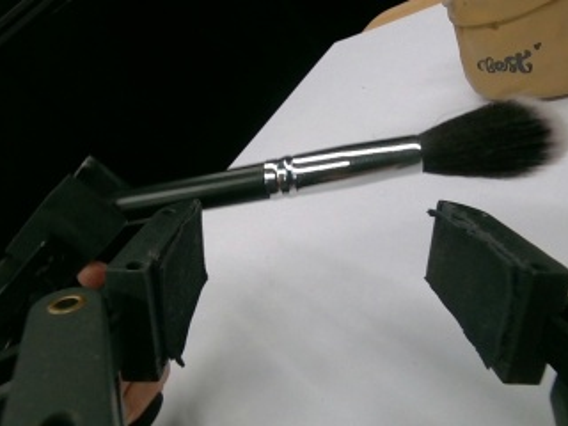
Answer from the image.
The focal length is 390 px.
- Which of point (552, 57) and point (323, 137) is the camera farther from? Tell me briefly.
- Point (323, 137) is more distant.
- Which of point (355, 43) and point (247, 380) is the camera farther from? Tell me briefly.
- Point (355, 43) is more distant.
- Which of point (252, 300) and point (551, 34) is the camera farther from? Tell me briefly.
- Point (252, 300) is more distant.
